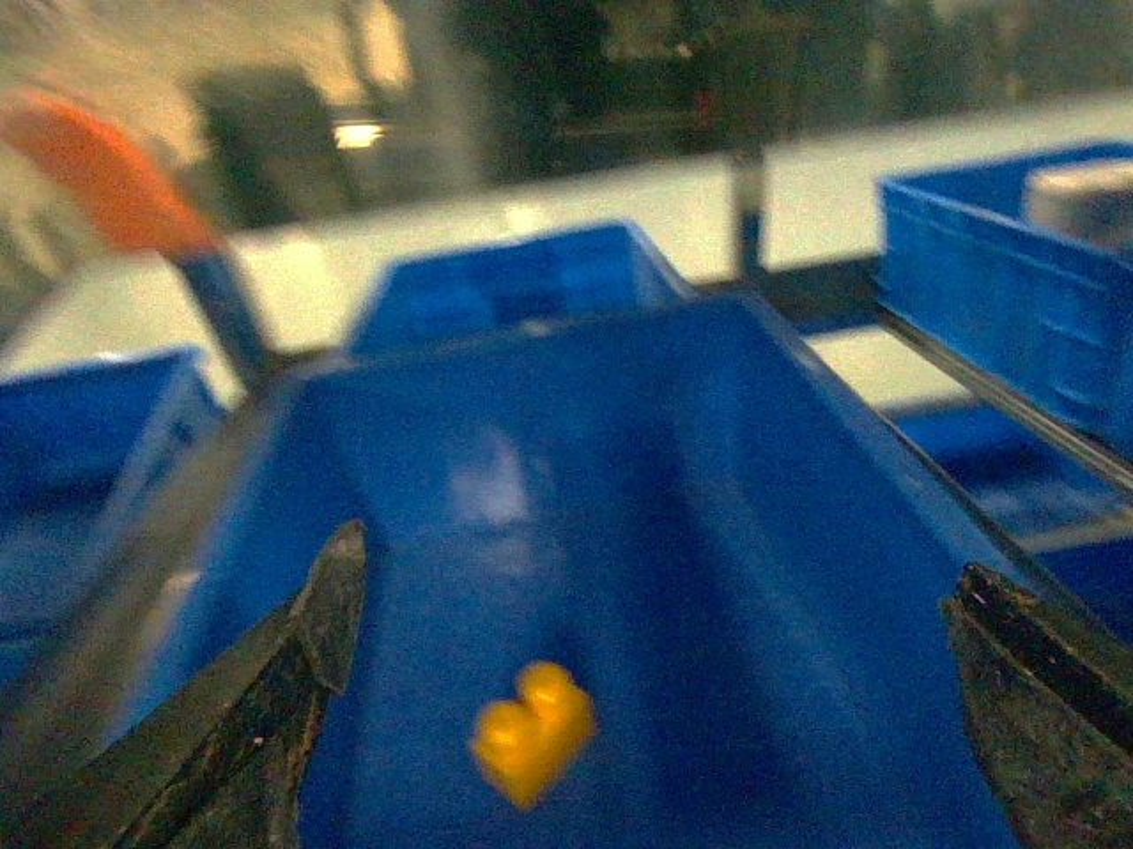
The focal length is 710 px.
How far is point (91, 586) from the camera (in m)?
0.57
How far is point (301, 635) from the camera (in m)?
0.08
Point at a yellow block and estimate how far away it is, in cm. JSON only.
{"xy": [531, 727], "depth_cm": 38.0}
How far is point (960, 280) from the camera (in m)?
0.78
